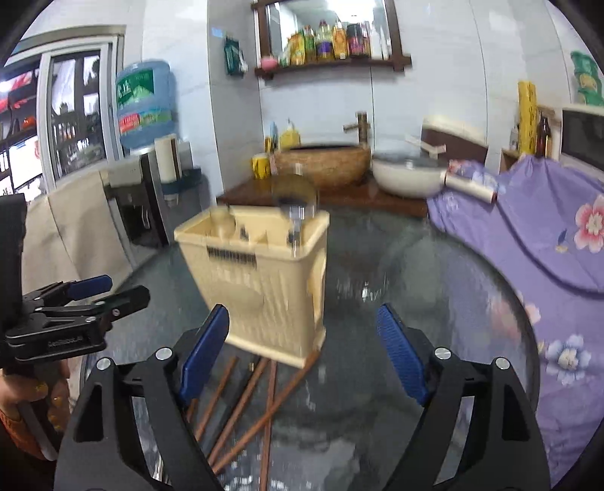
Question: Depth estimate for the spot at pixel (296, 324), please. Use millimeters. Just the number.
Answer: 203

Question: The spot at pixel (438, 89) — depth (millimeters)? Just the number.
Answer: 765

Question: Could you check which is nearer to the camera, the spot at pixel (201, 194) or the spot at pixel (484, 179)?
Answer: spot at pixel (484, 179)

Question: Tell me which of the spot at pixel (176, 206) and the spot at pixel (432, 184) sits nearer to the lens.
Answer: spot at pixel (432, 184)

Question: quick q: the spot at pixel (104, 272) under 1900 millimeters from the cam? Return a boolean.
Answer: true

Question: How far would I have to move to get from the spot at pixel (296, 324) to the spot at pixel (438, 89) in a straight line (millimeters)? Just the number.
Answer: 1164

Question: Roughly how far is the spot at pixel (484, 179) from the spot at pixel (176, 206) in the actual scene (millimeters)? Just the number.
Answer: 1151

